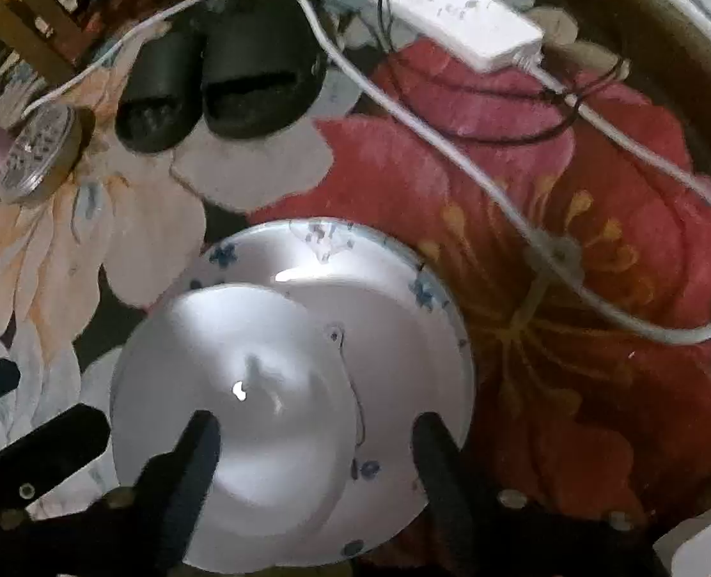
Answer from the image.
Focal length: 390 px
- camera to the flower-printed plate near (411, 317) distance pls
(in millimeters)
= 208
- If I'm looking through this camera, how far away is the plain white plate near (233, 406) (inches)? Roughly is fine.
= 6
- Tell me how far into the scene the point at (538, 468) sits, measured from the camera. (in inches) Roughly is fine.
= 8
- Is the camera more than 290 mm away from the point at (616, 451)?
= no
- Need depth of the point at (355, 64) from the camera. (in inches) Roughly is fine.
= 13
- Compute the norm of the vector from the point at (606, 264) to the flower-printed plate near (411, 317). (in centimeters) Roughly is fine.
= 16
